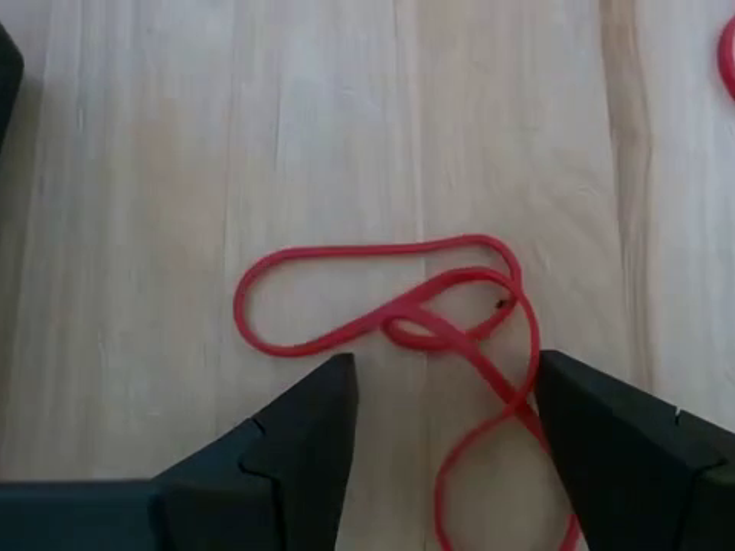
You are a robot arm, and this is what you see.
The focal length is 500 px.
If I'm looking through this camera, how far away is the spot at x=495, y=438?
A. 0.147 metres
B. 0.211 metres
C. 0.102 metres
C
Tell me how far it is between the spot at x=578, y=175 and the spot at x=245, y=112.
A. 0.043 metres
B. 0.078 metres
B
Distance of the spot at x=711, y=233 from the lens?
A. 0.041 metres
B. 0.175 metres
C. 0.066 metres
D. 0.108 metres
D
For this image, determine the depth of the spot at x=578, y=175.
A. 0.111 metres
B. 0.491 metres
C. 0.234 metres
D. 1.031 metres
A
